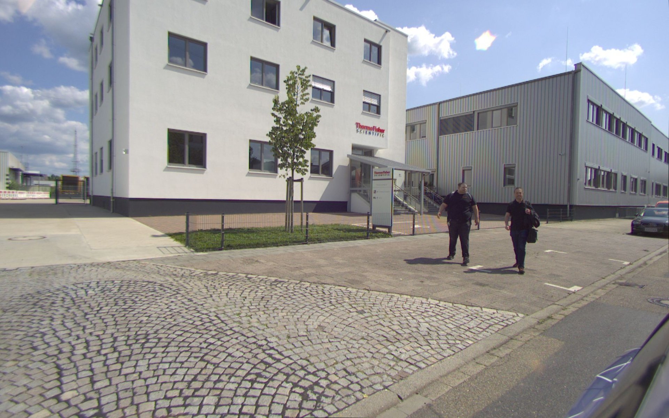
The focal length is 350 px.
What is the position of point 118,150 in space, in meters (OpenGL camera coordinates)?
(-11.09, 2.76, -18.10)

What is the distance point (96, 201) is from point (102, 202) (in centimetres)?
391

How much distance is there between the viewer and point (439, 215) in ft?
27.3

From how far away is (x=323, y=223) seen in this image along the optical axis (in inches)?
621

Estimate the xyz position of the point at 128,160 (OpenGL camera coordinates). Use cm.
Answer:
(-912, 194, -1563)

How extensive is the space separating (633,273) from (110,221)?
17.1 m

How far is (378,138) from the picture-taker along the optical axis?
25.8m

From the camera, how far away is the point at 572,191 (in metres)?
24.8

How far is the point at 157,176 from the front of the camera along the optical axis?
16384 millimetres

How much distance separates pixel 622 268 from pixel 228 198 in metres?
16.3

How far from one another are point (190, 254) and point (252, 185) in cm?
1194

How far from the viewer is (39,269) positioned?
611cm

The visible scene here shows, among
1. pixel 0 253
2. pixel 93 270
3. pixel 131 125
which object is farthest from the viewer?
pixel 131 125

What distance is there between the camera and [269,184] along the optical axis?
66.0 ft

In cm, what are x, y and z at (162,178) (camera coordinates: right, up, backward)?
(-799, 123, -1654)

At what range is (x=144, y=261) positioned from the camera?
23.4 feet

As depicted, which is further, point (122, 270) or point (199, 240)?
point (199, 240)

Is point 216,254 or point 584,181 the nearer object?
point 216,254

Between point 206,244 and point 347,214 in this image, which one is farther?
point 347,214

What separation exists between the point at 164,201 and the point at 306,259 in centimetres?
1165

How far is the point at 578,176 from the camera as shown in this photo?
24675 millimetres

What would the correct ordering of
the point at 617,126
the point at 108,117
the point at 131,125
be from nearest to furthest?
1. the point at 131,125
2. the point at 108,117
3. the point at 617,126

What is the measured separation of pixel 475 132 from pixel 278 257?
27.9m
